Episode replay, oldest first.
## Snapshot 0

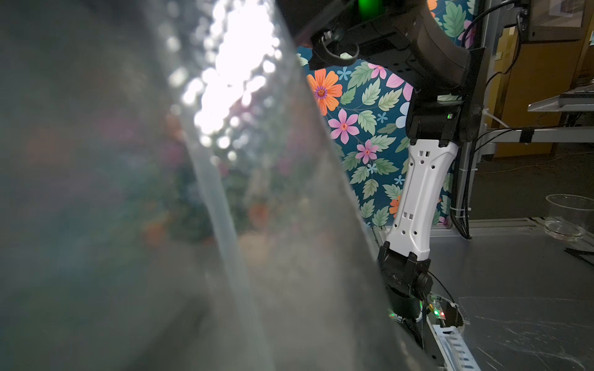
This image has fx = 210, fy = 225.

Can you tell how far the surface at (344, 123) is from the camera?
618 millimetres
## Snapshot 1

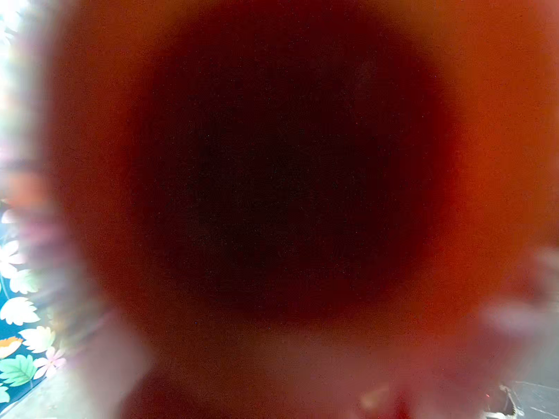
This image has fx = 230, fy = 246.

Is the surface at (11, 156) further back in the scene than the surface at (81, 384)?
yes
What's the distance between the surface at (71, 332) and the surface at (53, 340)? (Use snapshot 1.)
651 millimetres
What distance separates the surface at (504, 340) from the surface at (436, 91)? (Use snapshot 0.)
452 millimetres
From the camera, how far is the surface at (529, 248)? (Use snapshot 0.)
582 millimetres
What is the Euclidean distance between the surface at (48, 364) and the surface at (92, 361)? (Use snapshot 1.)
681 millimetres
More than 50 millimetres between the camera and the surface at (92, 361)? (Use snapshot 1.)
yes
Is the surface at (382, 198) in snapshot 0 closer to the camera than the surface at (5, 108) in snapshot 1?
no
